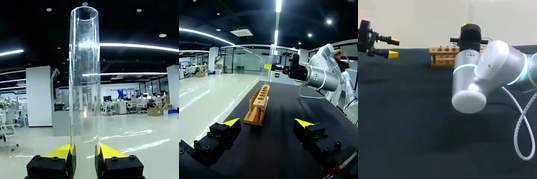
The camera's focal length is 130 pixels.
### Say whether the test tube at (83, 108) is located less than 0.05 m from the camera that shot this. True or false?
false

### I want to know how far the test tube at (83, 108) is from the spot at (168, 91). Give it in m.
7.00

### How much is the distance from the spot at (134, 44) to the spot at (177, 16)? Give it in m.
1.65

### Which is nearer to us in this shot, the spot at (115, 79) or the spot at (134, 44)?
spot at (134, 44)

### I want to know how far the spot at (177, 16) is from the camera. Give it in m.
2.30

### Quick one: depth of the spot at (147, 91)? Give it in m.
5.90

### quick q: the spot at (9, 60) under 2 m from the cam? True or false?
false

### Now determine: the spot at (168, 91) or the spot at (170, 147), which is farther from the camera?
spot at (168, 91)

